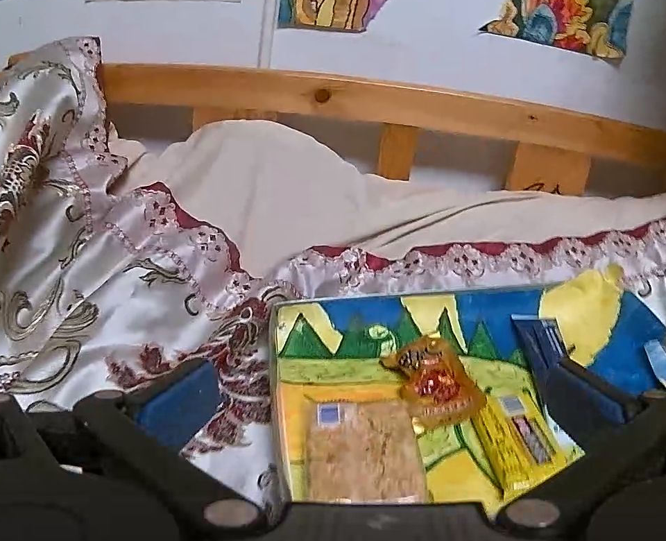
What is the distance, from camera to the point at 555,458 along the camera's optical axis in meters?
0.309

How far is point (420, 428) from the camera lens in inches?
14.22

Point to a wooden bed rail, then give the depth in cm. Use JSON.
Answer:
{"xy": [379, 105], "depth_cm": 64.1}

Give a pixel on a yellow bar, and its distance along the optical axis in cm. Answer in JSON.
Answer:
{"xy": [517, 438], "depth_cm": 33.0}

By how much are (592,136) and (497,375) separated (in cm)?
41.7

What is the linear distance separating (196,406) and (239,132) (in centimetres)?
52.7

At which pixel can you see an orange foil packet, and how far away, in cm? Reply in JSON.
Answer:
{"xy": [438, 383], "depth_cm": 39.4}

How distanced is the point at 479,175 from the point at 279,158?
277 mm

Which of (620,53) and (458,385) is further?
(620,53)

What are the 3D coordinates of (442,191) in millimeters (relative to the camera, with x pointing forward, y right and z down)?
(638, 138, -100)

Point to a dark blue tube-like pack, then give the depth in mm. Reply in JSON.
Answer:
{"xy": [538, 338], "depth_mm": 442}

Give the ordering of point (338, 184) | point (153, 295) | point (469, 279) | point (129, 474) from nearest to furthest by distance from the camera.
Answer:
point (129, 474) → point (153, 295) → point (469, 279) → point (338, 184)

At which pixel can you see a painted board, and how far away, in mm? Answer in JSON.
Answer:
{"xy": [337, 334], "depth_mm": 456}

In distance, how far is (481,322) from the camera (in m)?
0.474

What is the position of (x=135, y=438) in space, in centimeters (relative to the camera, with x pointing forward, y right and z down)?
(8.2, -3.5, 2.9)

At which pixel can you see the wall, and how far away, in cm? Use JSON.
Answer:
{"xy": [448, 1], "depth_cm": 62.9}

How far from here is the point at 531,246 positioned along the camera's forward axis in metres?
0.563

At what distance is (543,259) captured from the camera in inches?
21.60

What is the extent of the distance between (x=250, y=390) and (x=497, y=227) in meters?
0.349

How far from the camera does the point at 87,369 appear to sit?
328mm

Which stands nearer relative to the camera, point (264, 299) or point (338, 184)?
point (264, 299)

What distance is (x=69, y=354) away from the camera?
32.5 cm

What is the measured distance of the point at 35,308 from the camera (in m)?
0.415
